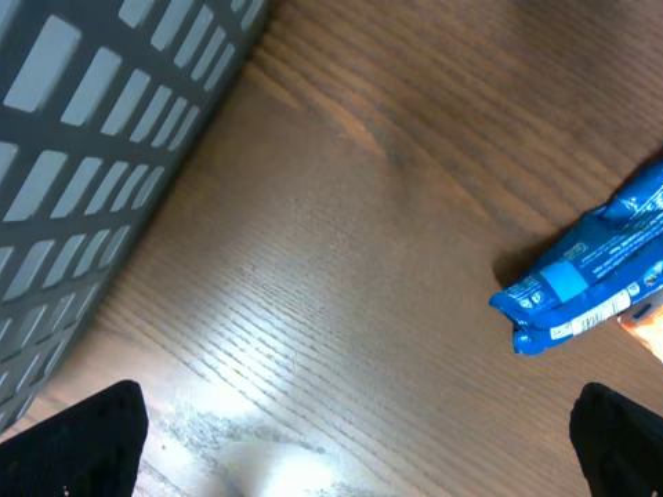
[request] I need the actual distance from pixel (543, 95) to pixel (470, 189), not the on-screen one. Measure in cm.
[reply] About 7.2 cm
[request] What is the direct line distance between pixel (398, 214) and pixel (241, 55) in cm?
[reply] About 13.2 cm
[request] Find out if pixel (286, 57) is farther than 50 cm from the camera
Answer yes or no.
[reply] No
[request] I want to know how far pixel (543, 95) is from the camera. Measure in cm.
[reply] About 26.8 cm
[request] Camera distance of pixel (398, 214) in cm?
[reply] About 28.1 cm
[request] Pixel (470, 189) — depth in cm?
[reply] About 27.6 cm
